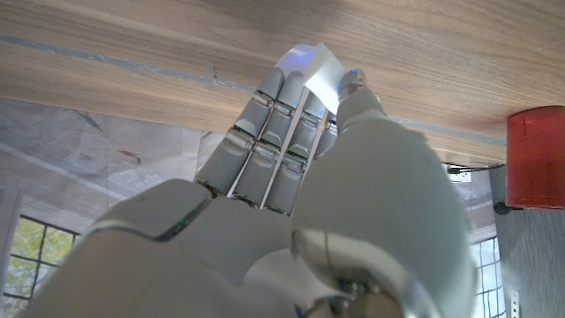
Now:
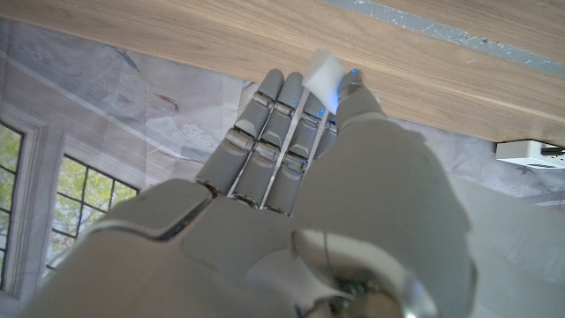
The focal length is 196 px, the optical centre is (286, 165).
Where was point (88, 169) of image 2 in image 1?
[47, 227]
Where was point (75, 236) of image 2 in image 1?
[29, 297]
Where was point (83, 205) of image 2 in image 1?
[40, 264]
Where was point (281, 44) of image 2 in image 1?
[226, 111]
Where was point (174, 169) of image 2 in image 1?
hidden
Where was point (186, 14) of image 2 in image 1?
[143, 94]
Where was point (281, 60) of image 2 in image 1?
[229, 119]
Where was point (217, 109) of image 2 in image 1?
[178, 159]
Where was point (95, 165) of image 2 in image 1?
[55, 222]
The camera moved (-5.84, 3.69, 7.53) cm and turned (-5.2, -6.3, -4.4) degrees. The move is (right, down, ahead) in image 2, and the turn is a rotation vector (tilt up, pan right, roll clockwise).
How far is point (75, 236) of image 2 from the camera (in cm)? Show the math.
In image 1: (29, 297)
Lens distortion: small, but non-square pixels can throw off triangulation
Depth ~ 41.8 cm
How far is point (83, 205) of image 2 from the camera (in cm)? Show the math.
In image 1: (40, 264)
Lens distortion: small, but non-square pixels can throw off triangulation
Depth ~ 41.6 cm
